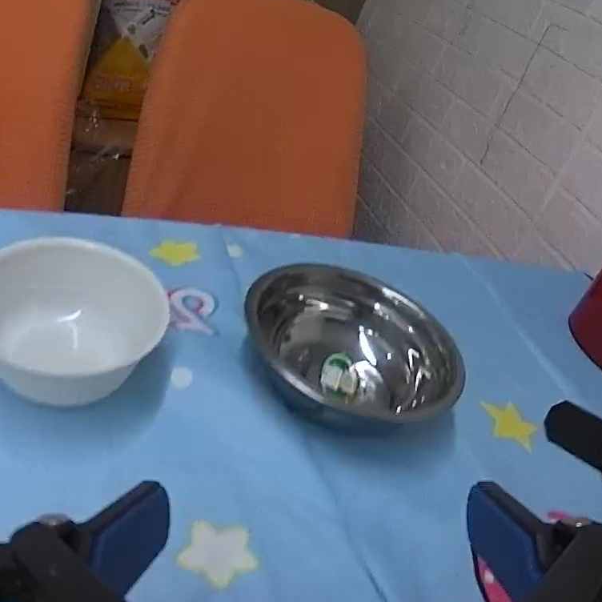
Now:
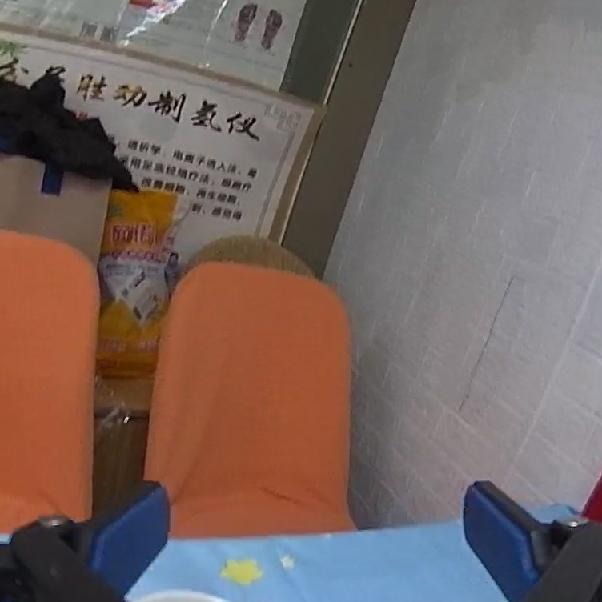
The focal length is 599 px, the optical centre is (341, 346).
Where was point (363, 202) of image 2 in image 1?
out of view
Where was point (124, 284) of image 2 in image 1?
[131, 21]
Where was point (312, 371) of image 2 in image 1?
[321, 105]
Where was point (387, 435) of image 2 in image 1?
[401, 192]
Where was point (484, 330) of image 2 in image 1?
[515, 78]
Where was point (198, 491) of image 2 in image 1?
hidden
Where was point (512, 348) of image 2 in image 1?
[543, 98]
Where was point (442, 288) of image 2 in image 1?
[473, 37]
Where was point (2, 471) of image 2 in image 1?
out of view
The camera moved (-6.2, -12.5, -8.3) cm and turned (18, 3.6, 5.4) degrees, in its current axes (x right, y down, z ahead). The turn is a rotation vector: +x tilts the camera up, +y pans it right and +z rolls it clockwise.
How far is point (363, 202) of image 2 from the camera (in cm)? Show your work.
Match in image 1: out of view, so can't triangulate
Estimated depth ≈ 138.3 cm
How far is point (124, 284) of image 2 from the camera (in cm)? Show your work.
Match in image 1: (131, 21)
Lens distortion: too large to triangulate
Estimated depth ≈ 116.3 cm
